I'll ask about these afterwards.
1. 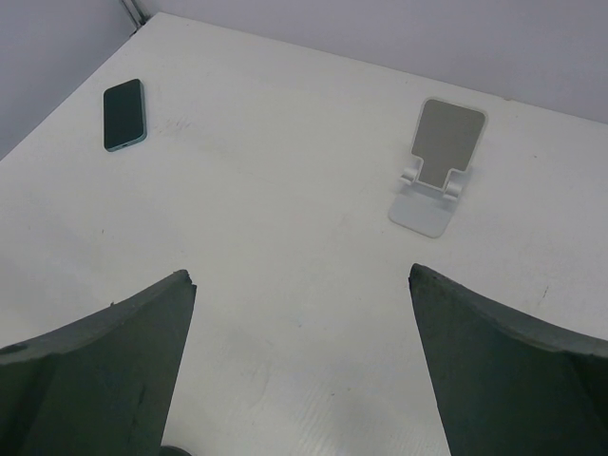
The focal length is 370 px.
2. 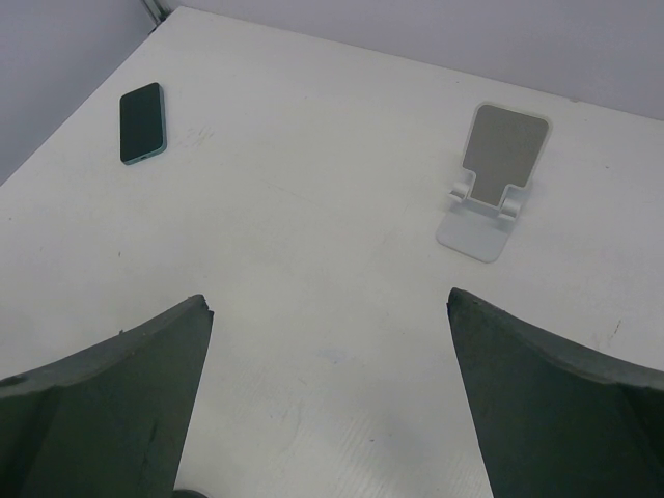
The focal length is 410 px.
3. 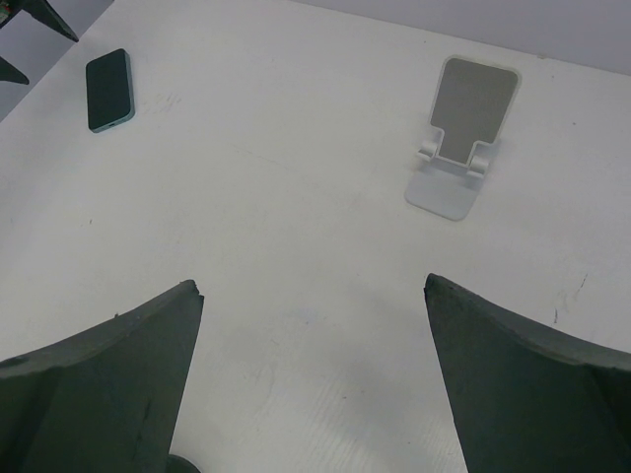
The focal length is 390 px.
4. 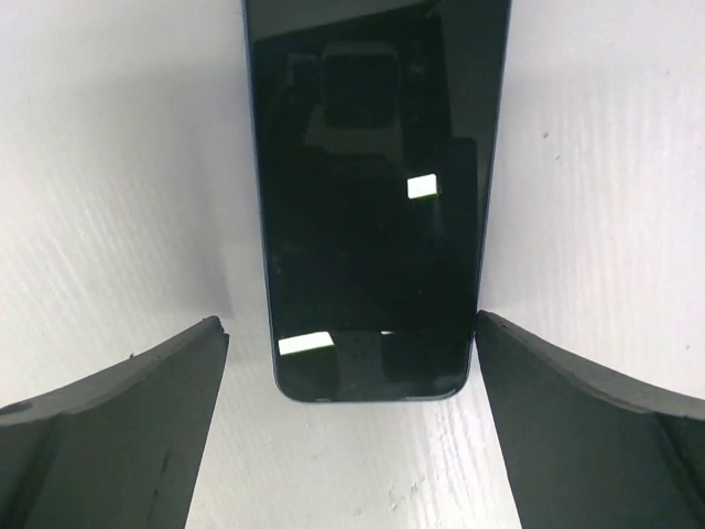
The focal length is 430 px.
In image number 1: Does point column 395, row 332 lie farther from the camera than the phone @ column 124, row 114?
Nope.

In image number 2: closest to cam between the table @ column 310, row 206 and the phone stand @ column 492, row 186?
The phone stand.

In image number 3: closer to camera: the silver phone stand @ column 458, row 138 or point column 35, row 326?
The silver phone stand @ column 458, row 138.

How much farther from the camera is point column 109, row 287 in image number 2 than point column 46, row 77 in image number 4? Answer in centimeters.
36.8 centimeters.

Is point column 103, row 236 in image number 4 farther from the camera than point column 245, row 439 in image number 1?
Nope.

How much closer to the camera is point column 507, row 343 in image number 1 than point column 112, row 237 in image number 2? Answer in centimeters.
45.1 centimeters.

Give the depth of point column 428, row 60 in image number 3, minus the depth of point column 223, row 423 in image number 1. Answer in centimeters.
10.4 centimeters.

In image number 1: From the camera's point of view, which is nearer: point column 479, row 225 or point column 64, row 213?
Point column 479, row 225.

